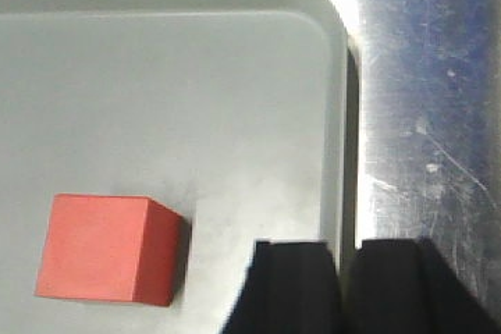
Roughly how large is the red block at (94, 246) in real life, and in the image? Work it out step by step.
Real size ≈ 4.6 cm
Edges: (46, 243), (175, 253)
Size in pixels = √((175 − 46)² + (253 − 243)²) = 129 px
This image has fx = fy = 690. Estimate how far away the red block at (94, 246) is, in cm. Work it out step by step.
Depth = focal length × real size / size in pixels = 690 × 4.6 / 129 = 24.6 cm
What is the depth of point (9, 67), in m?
0.31
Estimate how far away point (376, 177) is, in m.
0.27
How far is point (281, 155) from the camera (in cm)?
28.0
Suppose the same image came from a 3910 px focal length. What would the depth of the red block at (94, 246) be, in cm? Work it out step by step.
Depth = focal length × real size / size in pixels = 3910 × 4.6 / 129 = 139.4 cm
